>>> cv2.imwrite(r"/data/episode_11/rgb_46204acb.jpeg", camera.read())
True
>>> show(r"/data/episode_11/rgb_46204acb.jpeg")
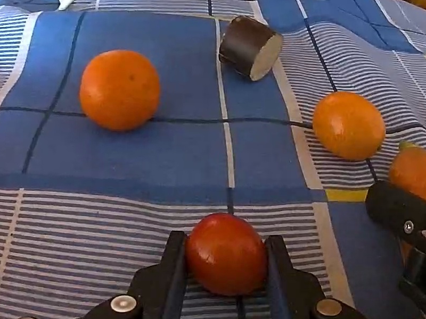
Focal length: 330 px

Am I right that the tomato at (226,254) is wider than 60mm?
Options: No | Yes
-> No
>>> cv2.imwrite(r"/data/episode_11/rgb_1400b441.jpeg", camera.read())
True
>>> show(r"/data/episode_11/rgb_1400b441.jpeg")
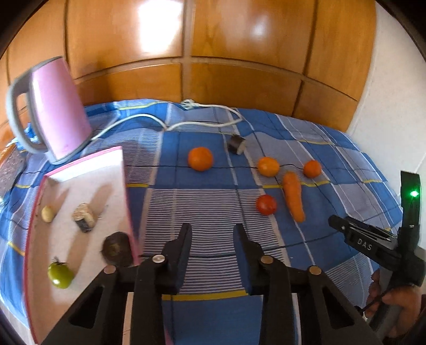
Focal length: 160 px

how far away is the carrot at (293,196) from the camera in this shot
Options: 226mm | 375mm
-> 226mm
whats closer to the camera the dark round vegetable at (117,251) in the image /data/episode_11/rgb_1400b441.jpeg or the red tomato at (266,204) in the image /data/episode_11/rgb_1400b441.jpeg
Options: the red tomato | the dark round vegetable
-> the dark round vegetable
